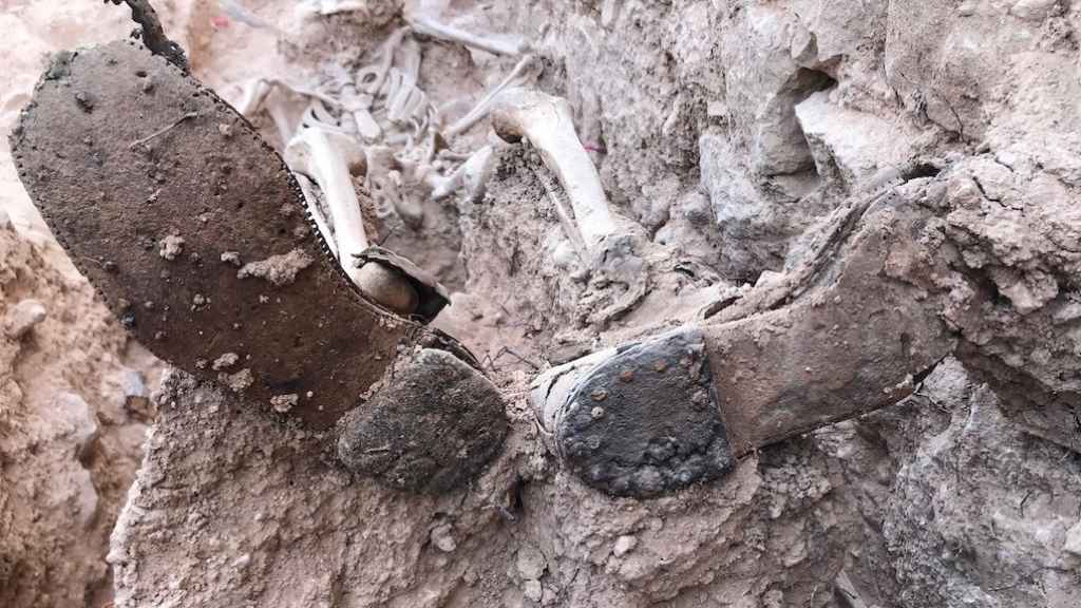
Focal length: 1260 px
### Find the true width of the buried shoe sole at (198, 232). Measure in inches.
3.9

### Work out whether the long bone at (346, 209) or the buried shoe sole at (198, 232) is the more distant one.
long bone

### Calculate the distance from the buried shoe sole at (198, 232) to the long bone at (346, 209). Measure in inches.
12.2

